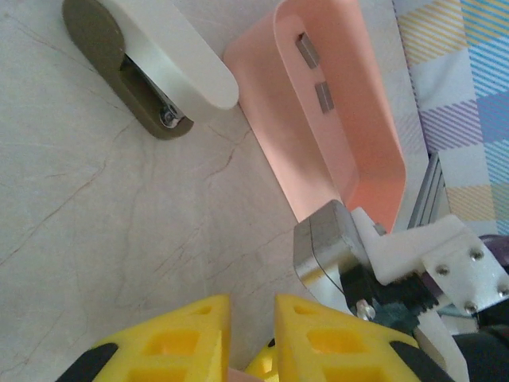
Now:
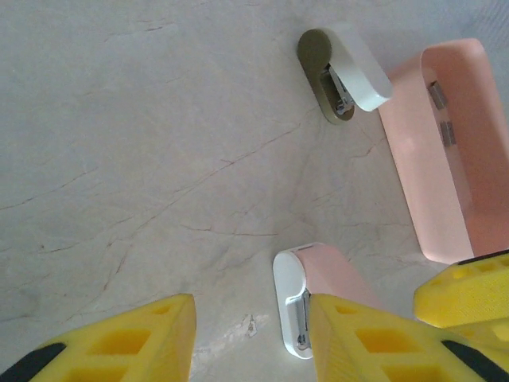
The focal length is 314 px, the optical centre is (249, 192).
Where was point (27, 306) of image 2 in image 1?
out of view
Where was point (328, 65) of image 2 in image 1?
[126, 58]
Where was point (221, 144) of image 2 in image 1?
out of view
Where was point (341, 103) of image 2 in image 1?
[168, 111]
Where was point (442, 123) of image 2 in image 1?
[317, 85]
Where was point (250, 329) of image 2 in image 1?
out of view
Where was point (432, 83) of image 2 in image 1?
[300, 36]
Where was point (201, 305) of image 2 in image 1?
out of view
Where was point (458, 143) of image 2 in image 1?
[336, 106]
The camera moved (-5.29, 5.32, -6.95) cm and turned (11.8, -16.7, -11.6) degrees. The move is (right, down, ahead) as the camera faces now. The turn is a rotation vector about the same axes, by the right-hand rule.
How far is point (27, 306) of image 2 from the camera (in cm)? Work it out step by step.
Same point in image 1: out of view, so can't triangulate
Depth ≈ 12.0 cm
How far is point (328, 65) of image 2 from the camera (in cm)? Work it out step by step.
Same point in image 1: (126, 58)
Lens distortion: small
Without the rotation = (126, 58) rotated by (-11.8, 16.7, 11.6) degrees = (247, 124)
Shift in x = 247 - 328 = -81 px
Pixels from centre = 247 - 249 = -2 px
Depth = (focal length * move right - pixels from centre * move ahead) / shift = (314 * (-5.29) - (-2) * (-6.95)) / (-81) = (-1661.06 - 13.9) / (-81) = -1674.96 / (-81) = 20.7 cm
